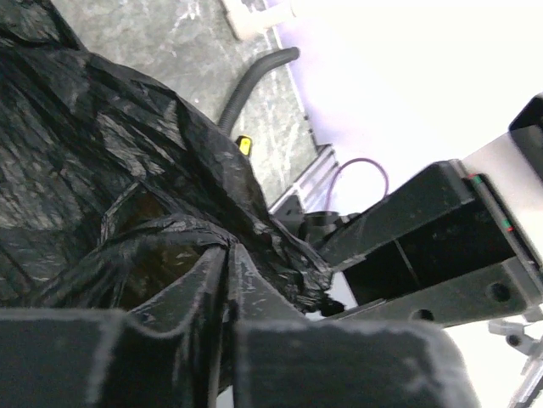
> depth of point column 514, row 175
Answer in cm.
16.9 centimeters.
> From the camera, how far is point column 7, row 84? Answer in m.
0.264 meters.
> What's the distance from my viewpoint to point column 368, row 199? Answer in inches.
33.4 inches.
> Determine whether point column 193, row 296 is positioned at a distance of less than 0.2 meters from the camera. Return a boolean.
True
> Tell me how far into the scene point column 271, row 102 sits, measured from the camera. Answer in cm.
65.2 centimeters.
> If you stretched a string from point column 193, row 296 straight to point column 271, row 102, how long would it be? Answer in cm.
60.0 centimeters.
